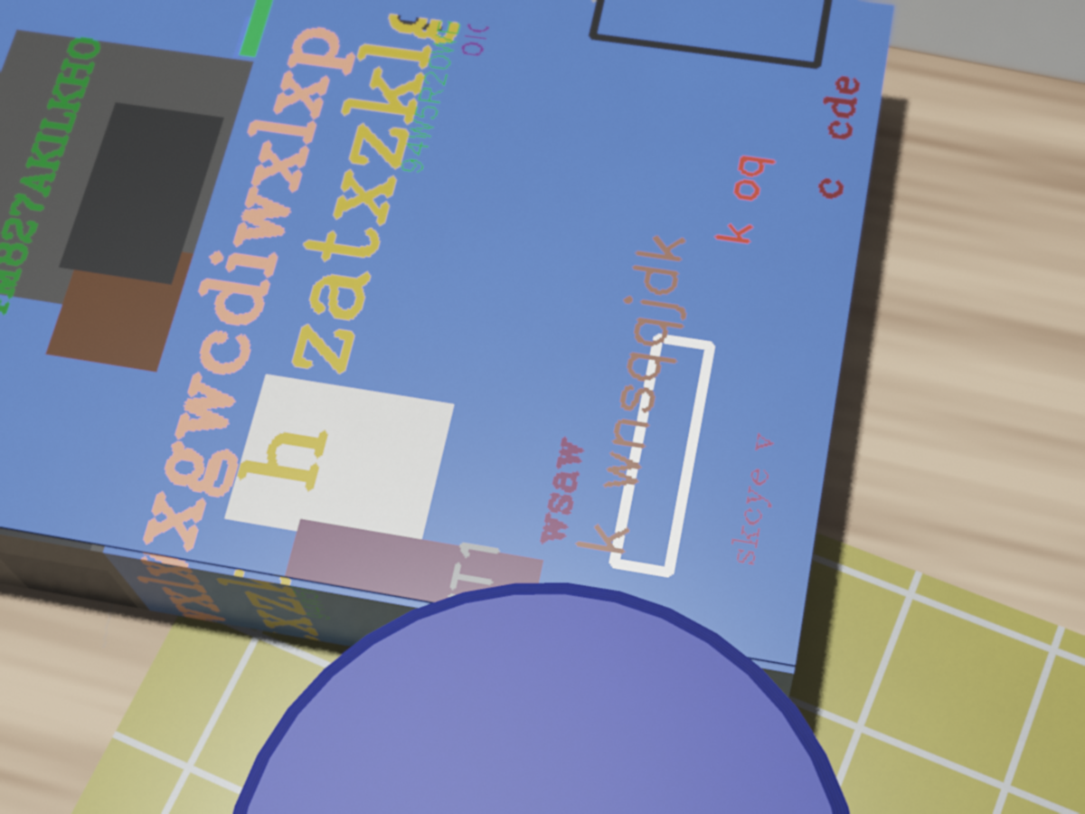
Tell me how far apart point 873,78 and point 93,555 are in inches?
5.86

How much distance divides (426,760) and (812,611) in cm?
13.2

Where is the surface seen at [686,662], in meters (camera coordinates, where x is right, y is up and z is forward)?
(0.015, -0.026, 0.188)

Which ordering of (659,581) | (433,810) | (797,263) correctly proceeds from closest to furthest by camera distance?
(433,810)
(659,581)
(797,263)

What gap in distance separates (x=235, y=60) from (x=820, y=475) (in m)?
0.124

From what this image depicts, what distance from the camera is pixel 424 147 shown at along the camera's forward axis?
312 millimetres

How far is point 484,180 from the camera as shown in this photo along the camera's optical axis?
0.309 m

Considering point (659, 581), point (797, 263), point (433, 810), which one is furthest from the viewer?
point (797, 263)

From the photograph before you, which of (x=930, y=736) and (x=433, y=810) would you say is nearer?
(x=433, y=810)

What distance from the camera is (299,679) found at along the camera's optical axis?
30.6cm

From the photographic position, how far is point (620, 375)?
0.959 ft

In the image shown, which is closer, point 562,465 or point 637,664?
point 637,664

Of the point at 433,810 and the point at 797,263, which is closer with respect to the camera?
the point at 433,810

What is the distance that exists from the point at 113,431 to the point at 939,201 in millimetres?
151

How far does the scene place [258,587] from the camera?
0.287 meters

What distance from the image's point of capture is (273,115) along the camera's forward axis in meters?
0.316

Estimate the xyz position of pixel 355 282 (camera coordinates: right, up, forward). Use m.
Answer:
(-0.030, 0.020, 0.302)

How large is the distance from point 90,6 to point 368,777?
0.189m

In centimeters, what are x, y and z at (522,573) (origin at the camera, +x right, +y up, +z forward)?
(-0.3, -2.5, 28.0)

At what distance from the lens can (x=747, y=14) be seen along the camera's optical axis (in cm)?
31.9

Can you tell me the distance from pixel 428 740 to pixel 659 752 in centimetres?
2.3

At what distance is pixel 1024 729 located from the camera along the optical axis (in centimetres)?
29.5

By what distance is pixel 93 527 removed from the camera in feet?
0.943
